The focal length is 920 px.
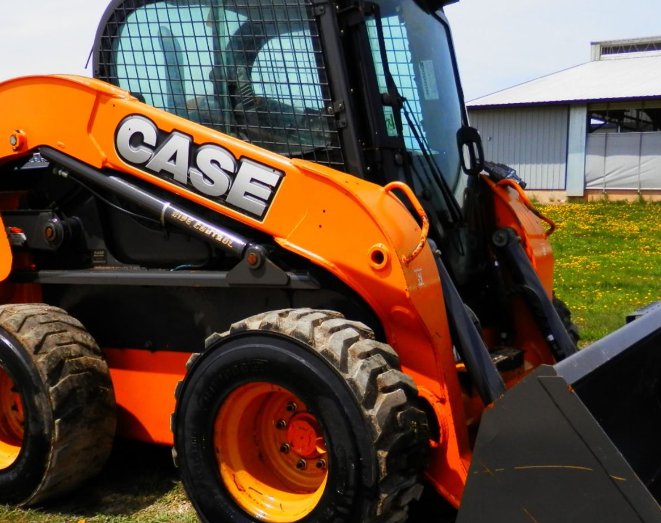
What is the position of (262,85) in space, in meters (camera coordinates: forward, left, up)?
(4.14, 0.30, 0.77)

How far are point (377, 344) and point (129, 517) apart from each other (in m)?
1.65

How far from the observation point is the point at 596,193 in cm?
2626

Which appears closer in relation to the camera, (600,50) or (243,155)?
(243,155)

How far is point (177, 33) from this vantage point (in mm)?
4431

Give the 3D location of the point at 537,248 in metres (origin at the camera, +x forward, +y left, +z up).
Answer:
(4.92, -1.11, 0.07)

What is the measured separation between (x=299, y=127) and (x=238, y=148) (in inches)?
11.8

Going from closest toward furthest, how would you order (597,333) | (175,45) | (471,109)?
(175,45) < (597,333) < (471,109)

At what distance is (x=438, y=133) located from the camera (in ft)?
14.9

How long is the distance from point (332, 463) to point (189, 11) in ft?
7.41

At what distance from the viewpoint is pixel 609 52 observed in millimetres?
32706

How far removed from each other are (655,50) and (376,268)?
1220 inches

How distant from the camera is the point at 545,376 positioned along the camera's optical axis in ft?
9.25

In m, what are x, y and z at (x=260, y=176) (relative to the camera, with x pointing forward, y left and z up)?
(3.85, 0.29, 0.35)

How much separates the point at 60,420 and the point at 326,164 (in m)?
1.65

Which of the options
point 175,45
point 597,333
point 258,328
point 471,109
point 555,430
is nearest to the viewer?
point 555,430

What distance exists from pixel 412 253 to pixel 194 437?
3.78 feet

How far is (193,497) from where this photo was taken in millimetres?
3758

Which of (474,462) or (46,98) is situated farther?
(46,98)

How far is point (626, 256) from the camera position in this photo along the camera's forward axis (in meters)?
14.9

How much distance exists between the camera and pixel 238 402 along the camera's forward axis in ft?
12.2

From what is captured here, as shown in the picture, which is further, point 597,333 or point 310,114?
point 597,333

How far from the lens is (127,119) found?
14.0 ft
